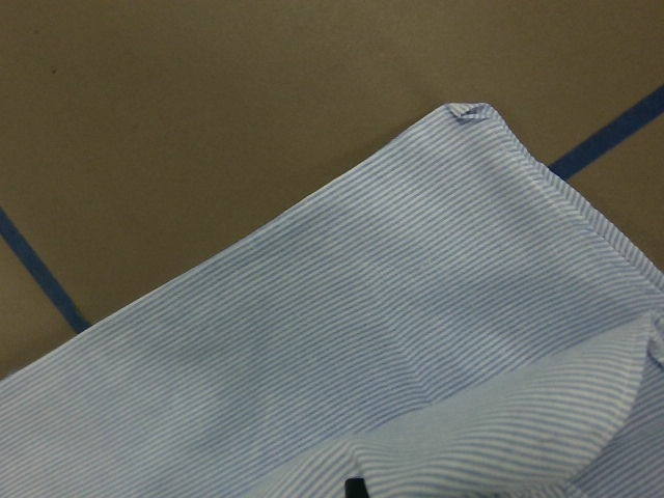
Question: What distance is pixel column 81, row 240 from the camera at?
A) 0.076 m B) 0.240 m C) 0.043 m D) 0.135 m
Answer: B

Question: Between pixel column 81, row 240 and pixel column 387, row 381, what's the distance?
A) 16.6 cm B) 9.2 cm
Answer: A

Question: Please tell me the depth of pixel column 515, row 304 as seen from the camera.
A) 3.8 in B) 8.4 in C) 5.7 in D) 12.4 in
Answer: B

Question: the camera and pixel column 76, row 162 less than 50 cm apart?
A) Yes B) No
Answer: A

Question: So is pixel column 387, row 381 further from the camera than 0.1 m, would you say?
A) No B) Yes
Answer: B

